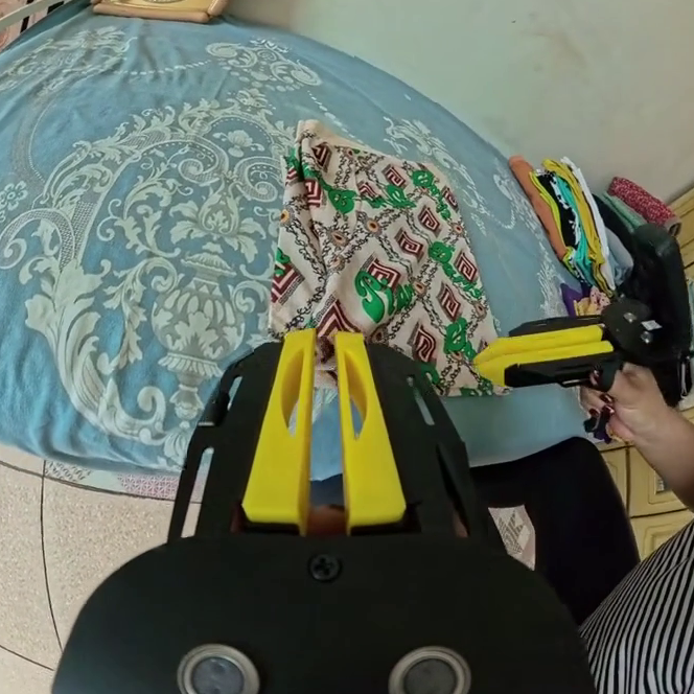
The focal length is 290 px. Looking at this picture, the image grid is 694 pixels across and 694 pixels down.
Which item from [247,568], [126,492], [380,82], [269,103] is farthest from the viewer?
[380,82]

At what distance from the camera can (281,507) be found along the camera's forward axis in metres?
0.061

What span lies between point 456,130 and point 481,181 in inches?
9.81

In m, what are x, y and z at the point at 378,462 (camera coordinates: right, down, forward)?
(0.009, 0.030, 0.073)

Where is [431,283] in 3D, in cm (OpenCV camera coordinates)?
(10.3, -7.6, 34.6)

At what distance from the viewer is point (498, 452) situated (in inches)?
13.78

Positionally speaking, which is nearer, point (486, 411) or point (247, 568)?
point (247, 568)

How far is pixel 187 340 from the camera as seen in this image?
0.196 metres

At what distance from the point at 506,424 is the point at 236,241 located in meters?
0.389

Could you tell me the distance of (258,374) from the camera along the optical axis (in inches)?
3.74

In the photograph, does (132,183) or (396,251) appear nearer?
(132,183)

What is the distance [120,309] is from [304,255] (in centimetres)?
16.6

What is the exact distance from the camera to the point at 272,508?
6.1 cm

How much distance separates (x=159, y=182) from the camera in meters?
0.228

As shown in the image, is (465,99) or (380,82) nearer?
(380,82)

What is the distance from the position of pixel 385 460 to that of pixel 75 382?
0.204 meters

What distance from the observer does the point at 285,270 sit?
0.254 metres

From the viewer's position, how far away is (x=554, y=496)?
424 mm

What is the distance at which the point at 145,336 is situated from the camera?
18.2 centimetres

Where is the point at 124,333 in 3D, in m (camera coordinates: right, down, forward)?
(-0.158, -0.009, 0.172)

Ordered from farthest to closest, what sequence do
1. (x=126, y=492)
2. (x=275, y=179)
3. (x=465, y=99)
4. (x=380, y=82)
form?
(x=465, y=99) → (x=380, y=82) → (x=126, y=492) → (x=275, y=179)

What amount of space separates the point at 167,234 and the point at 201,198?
58 millimetres

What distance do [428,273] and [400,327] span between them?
9.9 centimetres
